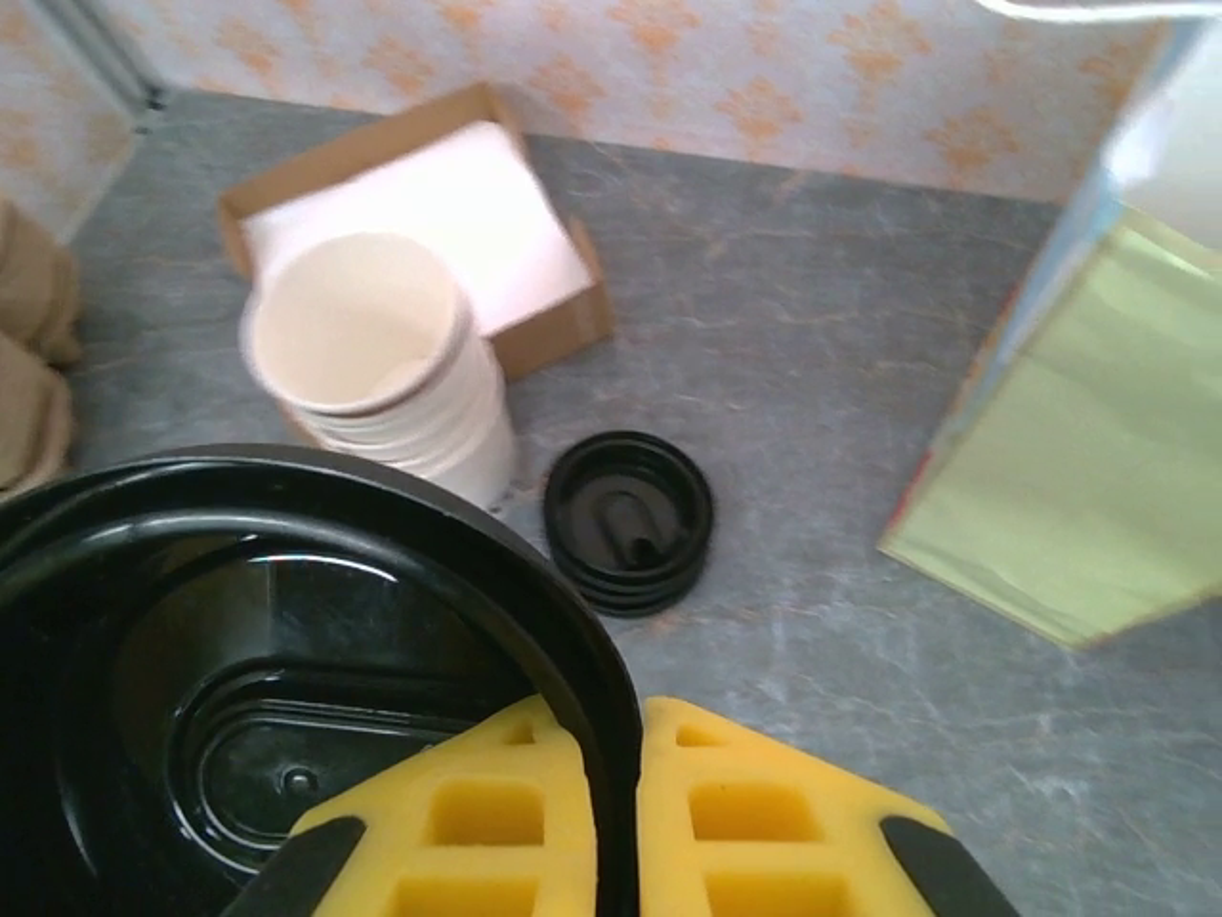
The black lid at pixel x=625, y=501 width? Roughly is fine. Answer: 0.08 meters
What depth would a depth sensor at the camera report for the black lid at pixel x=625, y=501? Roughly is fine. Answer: It's roughly 0.40 meters from the lens.
